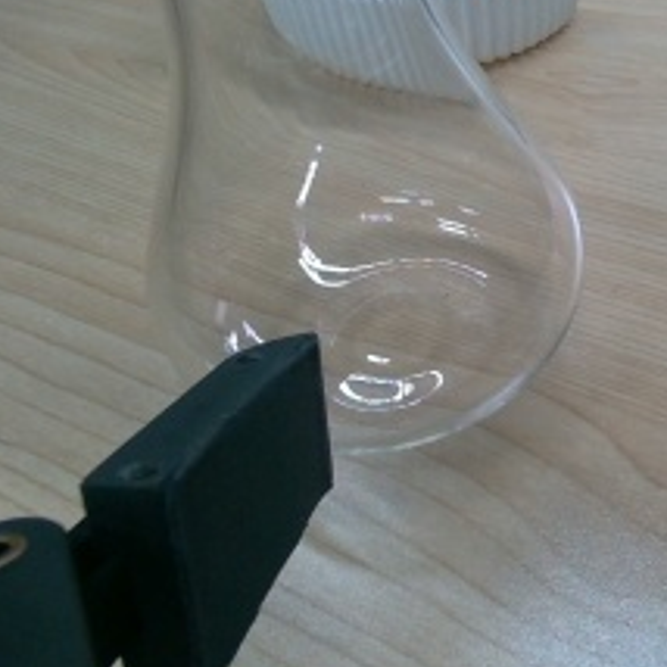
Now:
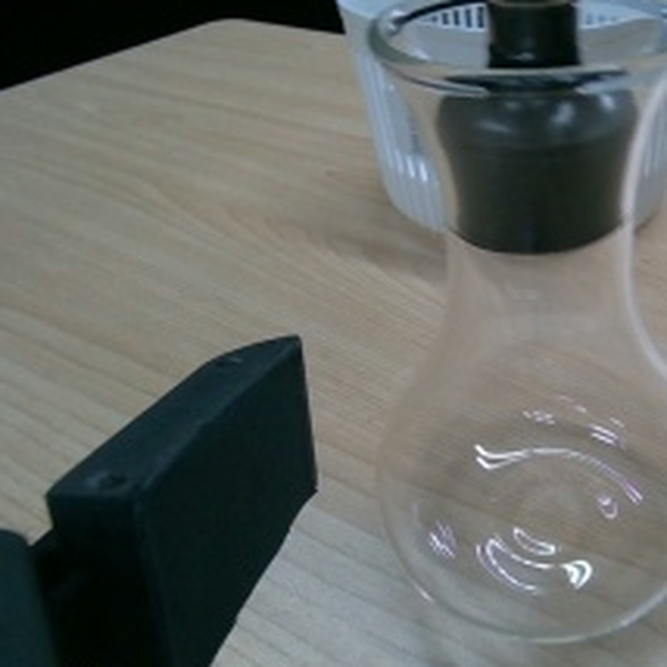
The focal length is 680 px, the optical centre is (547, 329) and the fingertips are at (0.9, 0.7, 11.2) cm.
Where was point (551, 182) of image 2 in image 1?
out of view
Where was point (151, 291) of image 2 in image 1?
out of view
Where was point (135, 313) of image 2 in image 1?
out of view
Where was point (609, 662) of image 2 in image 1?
[452, 476]
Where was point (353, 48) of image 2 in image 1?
out of view
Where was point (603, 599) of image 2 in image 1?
[448, 408]
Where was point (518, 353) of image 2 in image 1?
[352, 155]
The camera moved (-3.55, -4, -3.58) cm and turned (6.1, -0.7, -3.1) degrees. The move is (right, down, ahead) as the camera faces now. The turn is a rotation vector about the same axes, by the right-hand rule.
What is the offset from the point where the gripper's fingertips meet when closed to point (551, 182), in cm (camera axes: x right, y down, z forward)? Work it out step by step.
Match in image 1: out of view, so can't triangulate
Depth by eye ~ 11.2 cm
Right of the camera = (x - centre x) * depth / focal length = (551 - 547) * 11.2 / 680 = 0.1 cm
Down from the camera = (y - centre y) * depth / focal length = (182 - 329) * 11.2 / 680 = -2.4 cm
Offset = (right, down, depth) - fingertips = (0.1, -2.4, 11.2) - (0.9, 0.7, 11.2) = (-0.8, -3.1, 0.0) cm
Between the fingers? no
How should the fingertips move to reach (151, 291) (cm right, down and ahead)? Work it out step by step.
Match in image 1: out of view, so can't triangulate
Depth by eye ~ 30.2 cm
Right of the camera = (x - centre x) * depth / focal length = (151 - 547) * 30.2 / 680 = -17.6 cm
Down from the camera = (y - centre y) * depth / focal length = (291 - 329) * 30.2 / 680 = -1.7 cm
Offset = (right, down, depth) - fingertips = (-17.6, -1.7, 30.2) - (0.9, 0.7, 11.2) = (-18.5, -2.4, 19.0) cm
Between the fingers? no
